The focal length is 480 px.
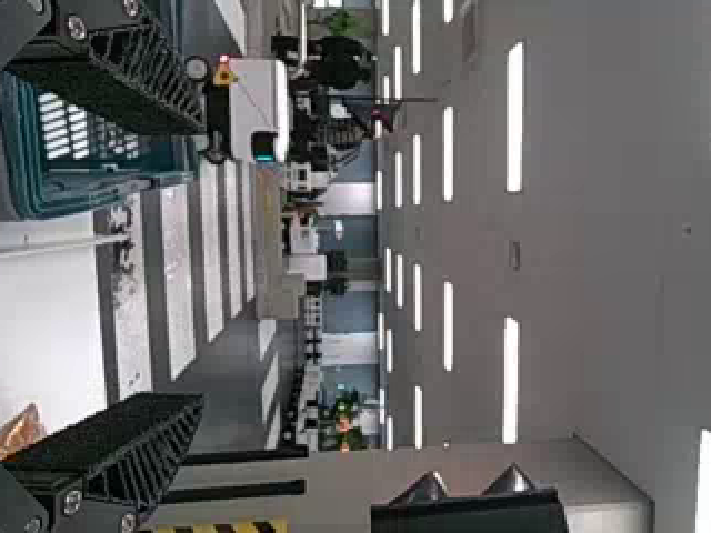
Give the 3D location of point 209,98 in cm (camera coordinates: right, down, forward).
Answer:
(-105.8, -123.0, 356.8)

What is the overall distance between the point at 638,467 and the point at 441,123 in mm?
5498

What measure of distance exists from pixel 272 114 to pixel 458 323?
3798mm

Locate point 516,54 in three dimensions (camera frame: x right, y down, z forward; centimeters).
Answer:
(141.4, -186.1, 412.3)

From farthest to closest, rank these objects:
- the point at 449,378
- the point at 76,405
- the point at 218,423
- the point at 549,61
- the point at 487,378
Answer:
the point at 449,378, the point at 487,378, the point at 218,423, the point at 549,61, the point at 76,405

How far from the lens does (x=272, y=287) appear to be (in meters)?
7.131

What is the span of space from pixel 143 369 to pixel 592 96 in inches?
123.93

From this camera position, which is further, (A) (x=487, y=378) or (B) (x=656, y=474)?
(A) (x=487, y=378)

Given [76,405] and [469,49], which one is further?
[469,49]

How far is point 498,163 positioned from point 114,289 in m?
3.596

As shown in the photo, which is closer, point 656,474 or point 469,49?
point 656,474

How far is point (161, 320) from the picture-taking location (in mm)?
3007

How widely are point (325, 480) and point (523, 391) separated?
6.965ft

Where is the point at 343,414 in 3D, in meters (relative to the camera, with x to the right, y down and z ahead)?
(-0.243, 3.162, 10.341)

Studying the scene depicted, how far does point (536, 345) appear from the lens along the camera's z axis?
385.0 centimetres

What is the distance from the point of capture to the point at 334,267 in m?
13.020

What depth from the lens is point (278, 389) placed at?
898.5 centimetres

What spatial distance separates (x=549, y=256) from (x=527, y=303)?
0.571 meters

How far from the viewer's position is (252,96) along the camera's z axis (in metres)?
3.567

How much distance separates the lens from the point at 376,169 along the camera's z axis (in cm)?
1267.1

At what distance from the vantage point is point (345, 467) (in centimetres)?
293.2

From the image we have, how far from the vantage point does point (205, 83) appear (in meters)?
3.573

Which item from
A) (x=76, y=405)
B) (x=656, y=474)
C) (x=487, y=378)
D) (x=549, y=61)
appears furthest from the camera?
(x=487, y=378)
